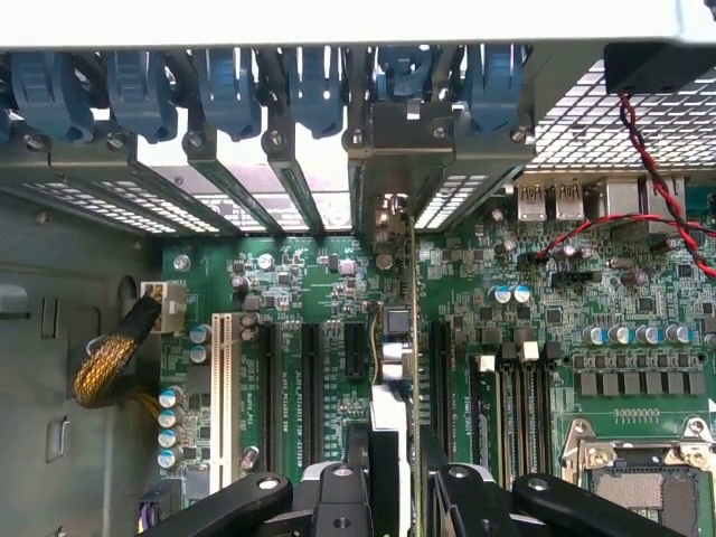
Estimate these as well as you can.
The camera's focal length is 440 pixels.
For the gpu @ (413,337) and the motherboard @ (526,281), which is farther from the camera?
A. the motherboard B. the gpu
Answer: A
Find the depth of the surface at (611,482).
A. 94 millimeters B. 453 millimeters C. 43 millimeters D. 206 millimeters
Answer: D
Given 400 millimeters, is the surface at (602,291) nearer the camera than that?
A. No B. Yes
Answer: B
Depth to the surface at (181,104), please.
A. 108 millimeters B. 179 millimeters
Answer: A
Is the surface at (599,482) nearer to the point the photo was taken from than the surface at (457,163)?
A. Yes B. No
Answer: B
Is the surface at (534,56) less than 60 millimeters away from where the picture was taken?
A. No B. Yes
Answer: A
